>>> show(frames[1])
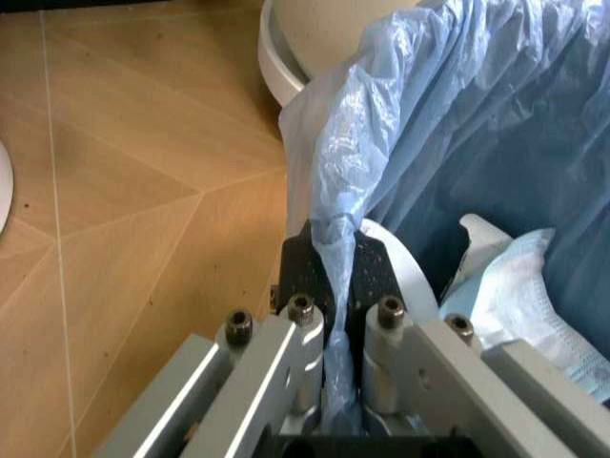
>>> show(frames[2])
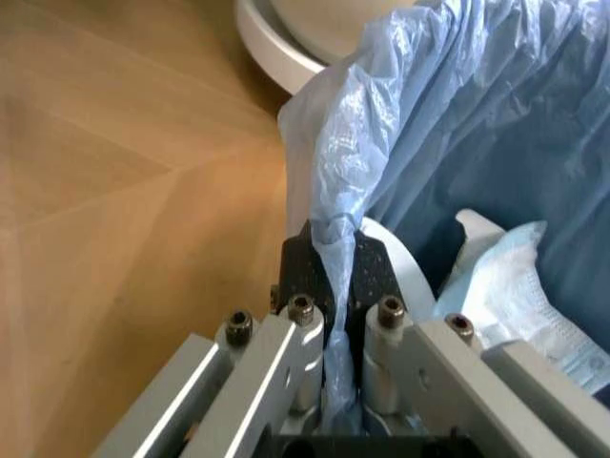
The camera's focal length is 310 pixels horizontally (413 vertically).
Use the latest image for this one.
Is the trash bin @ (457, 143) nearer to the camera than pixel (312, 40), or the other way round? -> The trash bin @ (457, 143).
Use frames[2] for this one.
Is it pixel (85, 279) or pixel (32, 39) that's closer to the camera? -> Pixel (85, 279).
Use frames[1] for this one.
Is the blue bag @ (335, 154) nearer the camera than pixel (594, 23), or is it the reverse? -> The blue bag @ (335, 154).
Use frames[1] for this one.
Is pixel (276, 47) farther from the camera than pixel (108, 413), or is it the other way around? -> Pixel (276, 47).
